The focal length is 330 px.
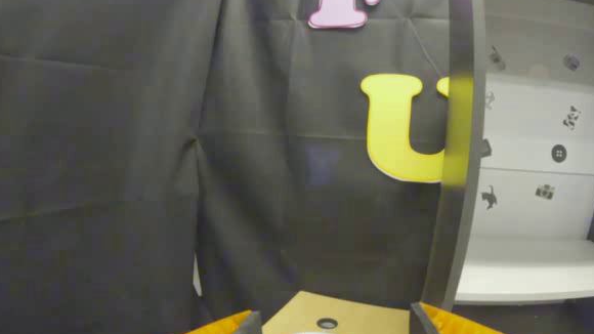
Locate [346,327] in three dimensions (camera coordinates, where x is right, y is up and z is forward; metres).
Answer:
(0.121, -0.497, 0.784)

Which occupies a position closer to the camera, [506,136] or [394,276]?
[506,136]

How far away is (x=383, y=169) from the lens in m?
0.842

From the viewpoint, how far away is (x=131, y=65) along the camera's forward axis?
81.2 centimetres

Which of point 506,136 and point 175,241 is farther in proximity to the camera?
point 175,241

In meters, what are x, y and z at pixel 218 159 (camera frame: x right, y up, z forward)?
(-0.247, 0.025, 1.005)

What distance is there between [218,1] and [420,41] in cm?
72.3

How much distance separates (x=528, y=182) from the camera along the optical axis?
566 millimetres

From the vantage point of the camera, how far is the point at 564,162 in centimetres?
52.8

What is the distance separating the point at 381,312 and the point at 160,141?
33.91 inches

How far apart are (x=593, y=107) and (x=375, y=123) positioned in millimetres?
569

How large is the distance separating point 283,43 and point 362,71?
0.275 meters

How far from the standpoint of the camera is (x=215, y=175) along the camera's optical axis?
39.97 inches

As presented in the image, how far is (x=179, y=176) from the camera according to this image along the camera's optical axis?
38.95 inches

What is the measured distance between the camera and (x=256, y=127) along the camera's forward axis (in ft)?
3.180

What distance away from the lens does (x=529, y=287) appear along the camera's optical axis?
1.198 feet

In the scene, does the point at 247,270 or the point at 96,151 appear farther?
the point at 247,270
